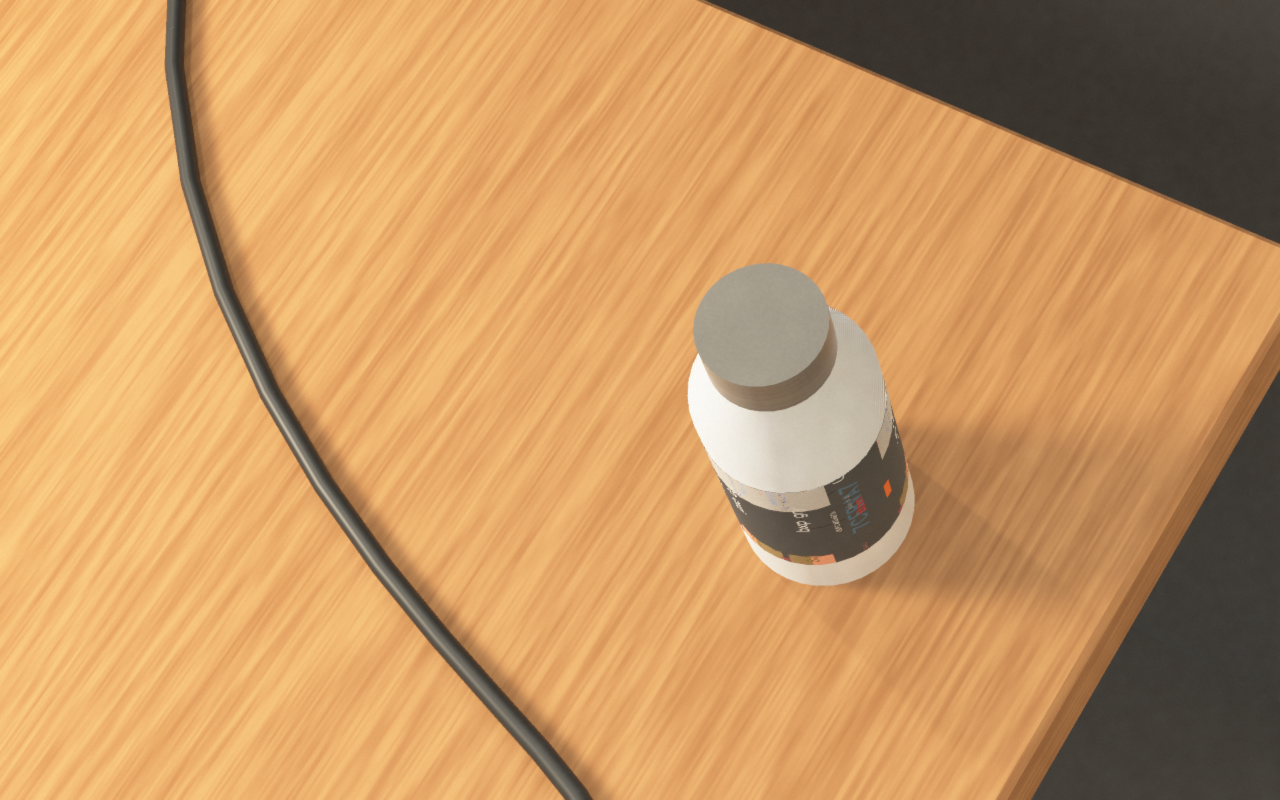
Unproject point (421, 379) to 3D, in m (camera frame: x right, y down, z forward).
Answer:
(-0.060, -0.006, 0.644)

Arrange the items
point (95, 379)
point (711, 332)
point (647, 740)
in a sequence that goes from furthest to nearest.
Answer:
point (95, 379), point (647, 740), point (711, 332)

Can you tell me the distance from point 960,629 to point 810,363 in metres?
0.11

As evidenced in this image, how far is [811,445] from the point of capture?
525mm

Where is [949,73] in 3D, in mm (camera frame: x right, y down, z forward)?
(119, -126, 907)

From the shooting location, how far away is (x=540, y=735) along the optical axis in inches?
23.17

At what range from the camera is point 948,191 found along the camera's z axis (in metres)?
0.63

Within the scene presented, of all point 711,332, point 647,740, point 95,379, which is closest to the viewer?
point 711,332

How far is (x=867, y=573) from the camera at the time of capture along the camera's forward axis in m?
0.59

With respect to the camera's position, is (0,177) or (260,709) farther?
(0,177)

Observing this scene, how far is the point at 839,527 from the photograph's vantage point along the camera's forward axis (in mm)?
562

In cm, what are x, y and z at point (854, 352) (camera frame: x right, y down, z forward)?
(4.8, -1.1, 52.9)

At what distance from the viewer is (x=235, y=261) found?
2.209ft

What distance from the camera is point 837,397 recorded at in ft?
1.72

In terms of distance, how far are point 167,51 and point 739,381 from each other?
273mm

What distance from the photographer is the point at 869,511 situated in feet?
1.85

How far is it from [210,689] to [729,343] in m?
0.19

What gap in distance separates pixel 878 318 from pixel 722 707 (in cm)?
11.3

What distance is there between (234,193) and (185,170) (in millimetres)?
16

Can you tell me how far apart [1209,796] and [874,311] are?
783mm

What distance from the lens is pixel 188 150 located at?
0.69 m

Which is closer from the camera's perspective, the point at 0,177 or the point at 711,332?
the point at 711,332

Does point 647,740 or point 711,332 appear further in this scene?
point 647,740
